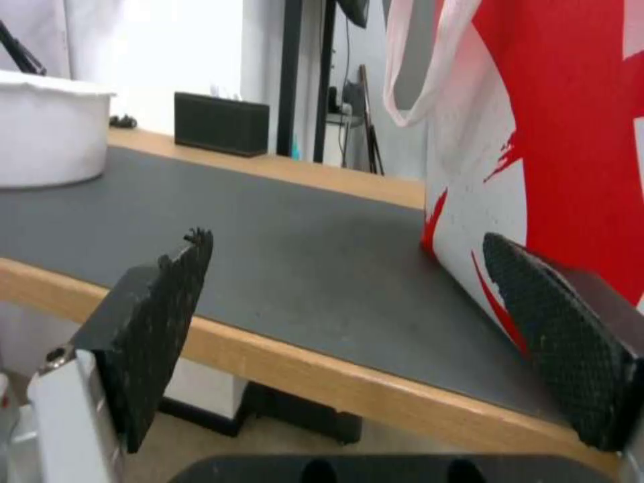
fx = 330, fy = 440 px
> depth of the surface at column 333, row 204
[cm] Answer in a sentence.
It's about 53.4 cm away.
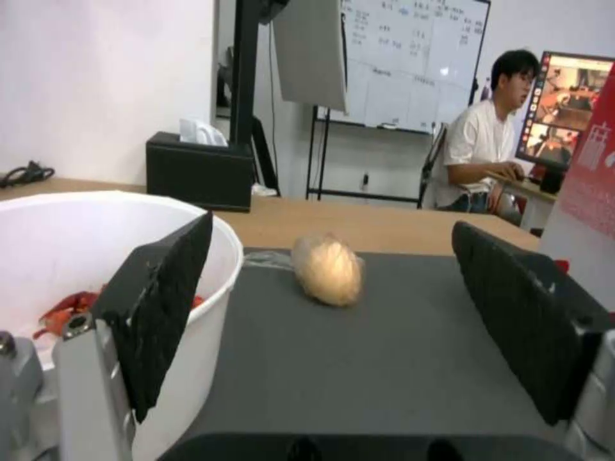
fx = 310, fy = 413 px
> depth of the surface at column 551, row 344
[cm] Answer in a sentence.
It's about 7.8 cm away.
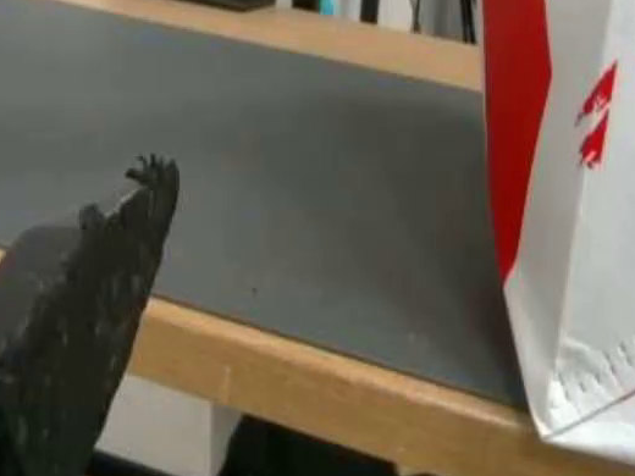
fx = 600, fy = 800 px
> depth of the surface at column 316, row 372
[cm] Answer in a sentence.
It's about 23.2 cm away.
